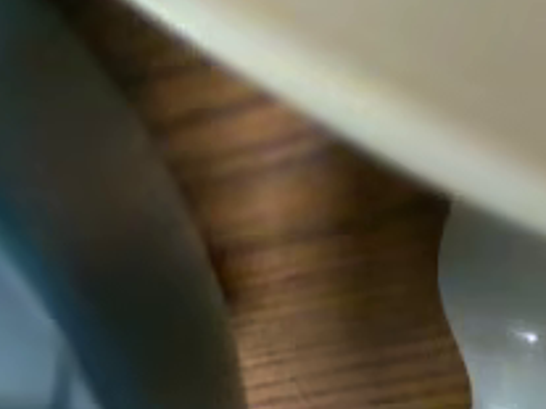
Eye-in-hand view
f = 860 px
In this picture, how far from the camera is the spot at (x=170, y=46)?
10.4 cm from the camera.
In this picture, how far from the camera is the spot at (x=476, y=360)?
11.3 cm from the camera.
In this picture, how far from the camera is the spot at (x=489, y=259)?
10.7 cm from the camera.
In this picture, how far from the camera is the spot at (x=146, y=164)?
10.8 cm from the camera.
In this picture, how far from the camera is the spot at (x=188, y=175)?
11.1 cm from the camera.
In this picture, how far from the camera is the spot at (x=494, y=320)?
11.0 cm from the camera.
